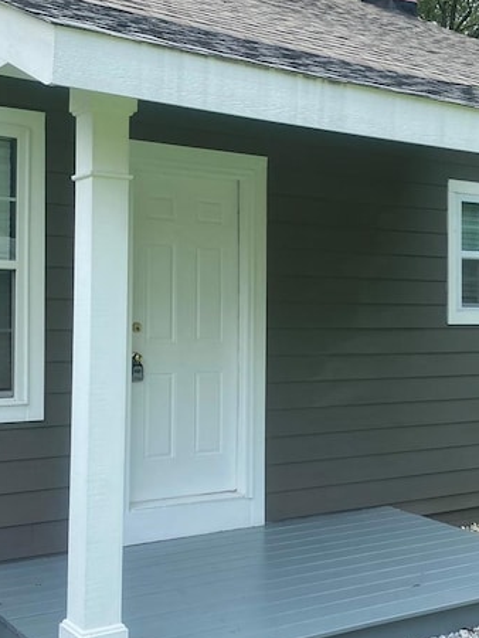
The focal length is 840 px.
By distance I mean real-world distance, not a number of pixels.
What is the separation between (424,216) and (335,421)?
151cm

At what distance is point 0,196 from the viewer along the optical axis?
13.2 feet

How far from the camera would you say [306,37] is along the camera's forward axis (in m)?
4.50

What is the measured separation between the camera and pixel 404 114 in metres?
3.35

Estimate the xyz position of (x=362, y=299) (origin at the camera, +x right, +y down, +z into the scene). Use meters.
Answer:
(0.77, -0.12, 5.27)

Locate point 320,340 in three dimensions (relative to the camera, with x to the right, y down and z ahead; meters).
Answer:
(0.50, 0.13, 5.10)

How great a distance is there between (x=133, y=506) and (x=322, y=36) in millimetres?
2841

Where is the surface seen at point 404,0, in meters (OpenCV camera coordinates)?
(1.57, -3.02, 7.92)

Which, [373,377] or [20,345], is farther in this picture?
[373,377]

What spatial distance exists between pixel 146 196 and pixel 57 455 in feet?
4.70

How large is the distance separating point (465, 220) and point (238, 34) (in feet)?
9.16

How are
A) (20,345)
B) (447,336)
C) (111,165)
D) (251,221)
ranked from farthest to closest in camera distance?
1. (447,336)
2. (251,221)
3. (20,345)
4. (111,165)

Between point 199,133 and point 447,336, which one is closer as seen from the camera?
point 199,133

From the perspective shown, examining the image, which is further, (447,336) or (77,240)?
(447,336)

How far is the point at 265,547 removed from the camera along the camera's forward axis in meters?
4.42

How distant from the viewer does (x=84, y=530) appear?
2920mm

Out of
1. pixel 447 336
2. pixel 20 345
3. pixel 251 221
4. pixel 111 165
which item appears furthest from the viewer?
pixel 447 336

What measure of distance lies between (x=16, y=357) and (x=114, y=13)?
1746mm

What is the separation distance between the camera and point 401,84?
11.5 ft

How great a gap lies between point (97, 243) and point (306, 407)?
2472 millimetres

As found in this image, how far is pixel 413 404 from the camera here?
18.2ft

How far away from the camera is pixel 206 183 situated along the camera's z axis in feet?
15.5

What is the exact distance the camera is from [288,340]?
4.97 m
